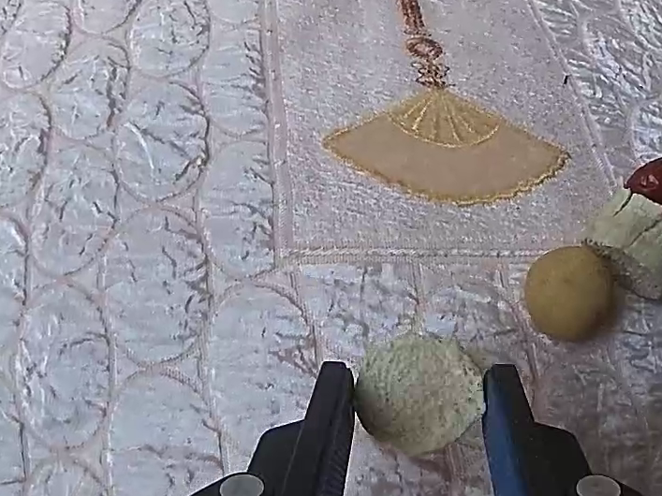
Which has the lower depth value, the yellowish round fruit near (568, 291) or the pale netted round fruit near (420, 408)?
the pale netted round fruit
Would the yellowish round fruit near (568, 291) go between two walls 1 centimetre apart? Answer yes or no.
no
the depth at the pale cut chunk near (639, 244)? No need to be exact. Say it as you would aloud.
fourteen centimetres
